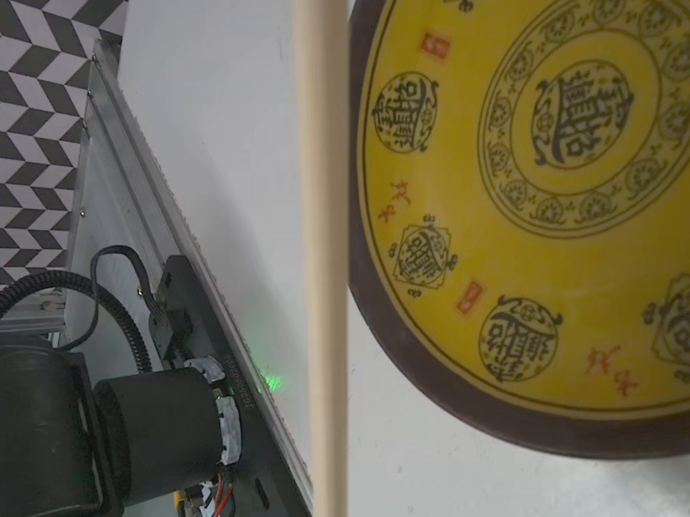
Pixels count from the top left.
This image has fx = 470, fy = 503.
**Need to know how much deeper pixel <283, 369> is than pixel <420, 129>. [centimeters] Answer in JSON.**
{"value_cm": 5.8}

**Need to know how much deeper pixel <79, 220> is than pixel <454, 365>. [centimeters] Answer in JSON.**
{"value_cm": 29.8}

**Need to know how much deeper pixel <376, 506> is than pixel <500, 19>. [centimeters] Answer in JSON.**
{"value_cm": 3.3}

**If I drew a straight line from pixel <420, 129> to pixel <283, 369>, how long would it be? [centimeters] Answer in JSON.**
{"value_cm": 11.6}

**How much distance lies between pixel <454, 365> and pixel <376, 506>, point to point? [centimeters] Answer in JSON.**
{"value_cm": 7.4}

